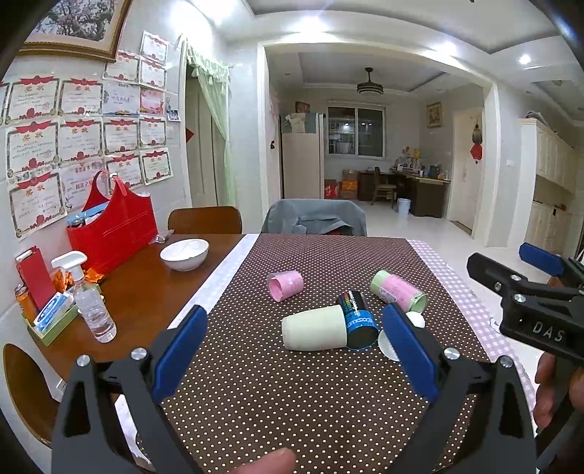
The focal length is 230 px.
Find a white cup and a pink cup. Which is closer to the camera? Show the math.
White cup: pixel (321, 328), depth ≈ 34.7 cm
Pink cup: pixel (284, 285), depth ≈ 49.5 cm
Comparison: 34.7 < 49.5
Answer: white cup
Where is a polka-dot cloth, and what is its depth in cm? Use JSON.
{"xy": [248, 397], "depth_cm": 28.2}
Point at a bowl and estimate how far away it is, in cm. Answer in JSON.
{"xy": [183, 252], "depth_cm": 71.8}
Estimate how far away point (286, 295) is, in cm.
50.1
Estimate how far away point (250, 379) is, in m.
0.32
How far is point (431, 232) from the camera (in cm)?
293.9
